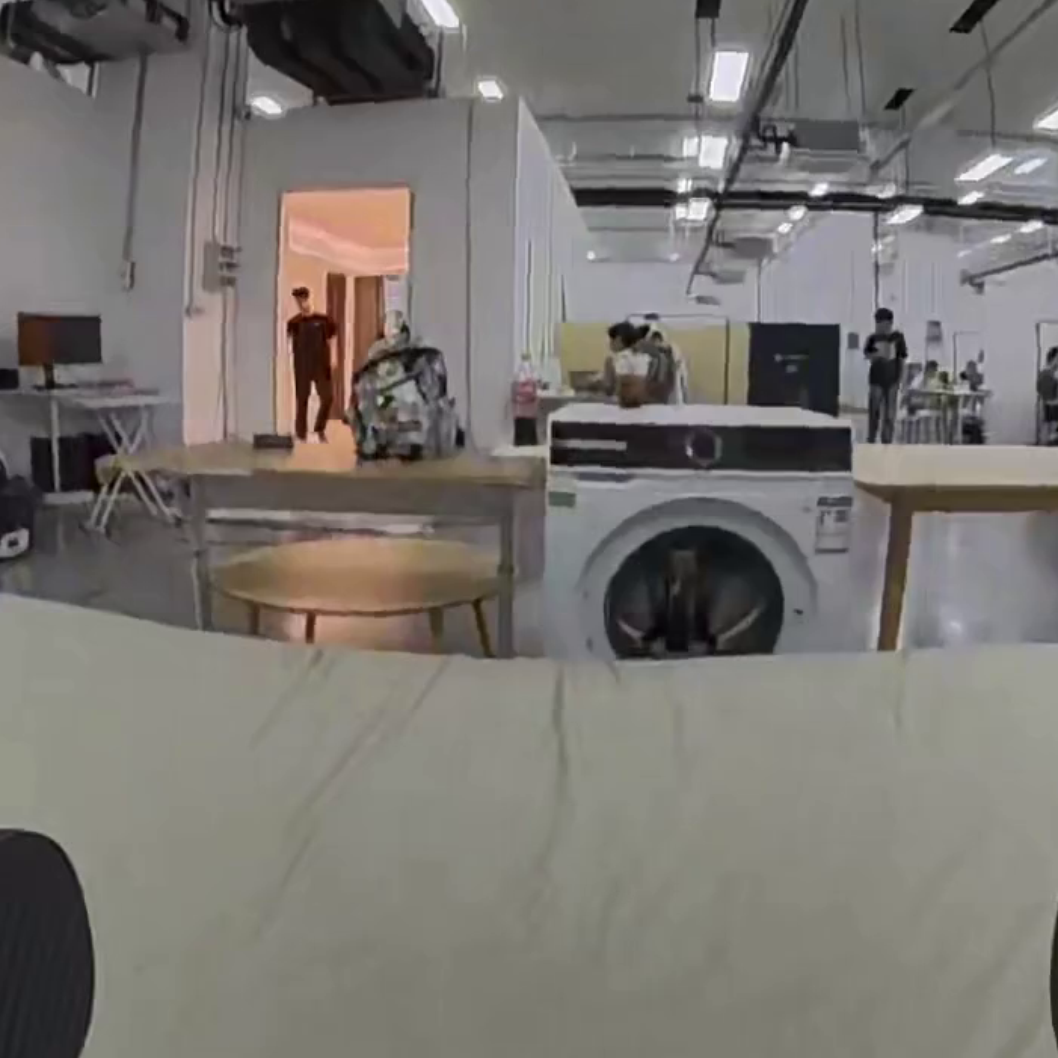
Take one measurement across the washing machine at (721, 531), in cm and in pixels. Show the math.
Actual size ≈ 57.9 cm
Opposite edges: (547, 531), (850, 531)
Size in pixels = 850 - 547 = 303 px
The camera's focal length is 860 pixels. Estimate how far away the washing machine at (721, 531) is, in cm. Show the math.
Depth = focal length × actual size / size in pixels = 860 × 57.9 / 303 = 164.3 cm
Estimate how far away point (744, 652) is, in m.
1.65
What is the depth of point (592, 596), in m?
1.63
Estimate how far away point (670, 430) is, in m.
1.58
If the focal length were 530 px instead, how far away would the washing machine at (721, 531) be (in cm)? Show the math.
Depth = focal length × actual size / size in pixels = 530 × 57.9 / 303 = 101.3 cm
